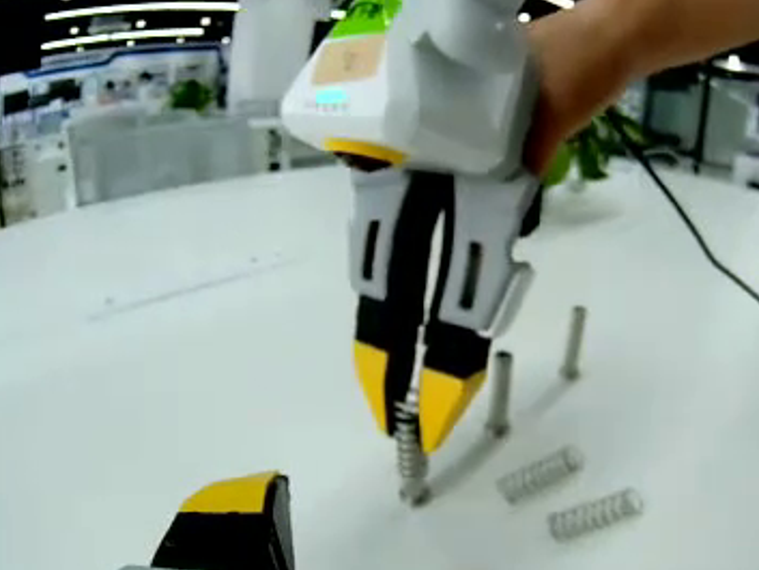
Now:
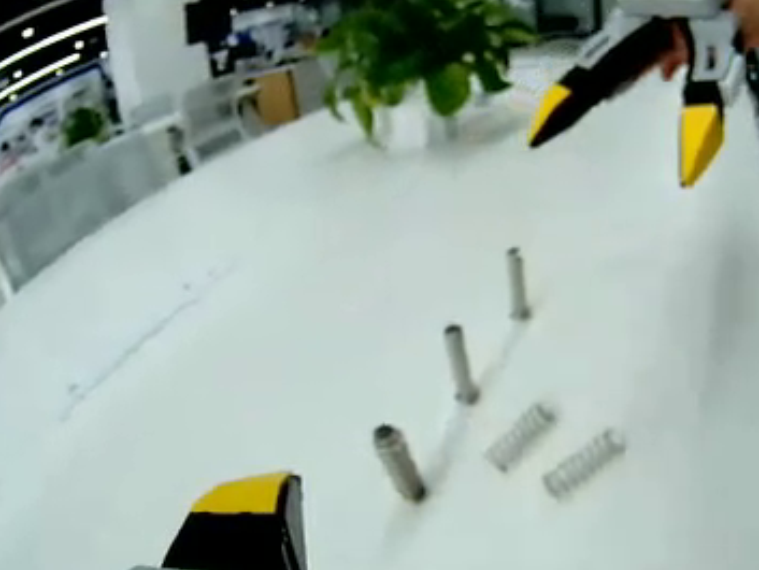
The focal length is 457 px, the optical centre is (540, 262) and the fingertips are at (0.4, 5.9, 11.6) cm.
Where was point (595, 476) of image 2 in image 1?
[604, 531]
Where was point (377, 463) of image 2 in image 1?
[392, 455]
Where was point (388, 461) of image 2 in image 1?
[403, 457]
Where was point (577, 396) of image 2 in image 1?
[604, 455]
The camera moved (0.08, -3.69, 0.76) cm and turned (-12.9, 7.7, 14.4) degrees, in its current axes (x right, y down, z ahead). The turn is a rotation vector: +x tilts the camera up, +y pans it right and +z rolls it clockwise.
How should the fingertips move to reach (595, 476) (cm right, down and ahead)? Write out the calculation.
Same point in image 1: (604, 531)
Lens distortion: too large to triangulate
Estimated depth ≈ 23.3 cm
Right of the camera ≈ 3.1 cm
Down from the camera ≈ 11.9 cm
Offset = (right, down, depth) - fingertips = (3.1, 11.9, 23.3) - (0.4, 5.9, 11.6) = (2.7, 6.0, 11.7) cm
Would closing now pinch that exact spot? no
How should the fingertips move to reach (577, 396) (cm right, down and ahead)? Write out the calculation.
Same point in image 1: (604, 455)
Lens distortion: too large to triangulate
Estimated depth ≈ 28.5 cm
Right of the camera ≈ 2.4 cm
Down from the camera ≈ 8.6 cm
Offset = (right, down, depth) - fingertips = (2.4, 8.6, 28.5) - (0.4, 5.9, 11.6) = (2.0, 2.7, 16.9) cm
Would closing now pinch that exact spot? no
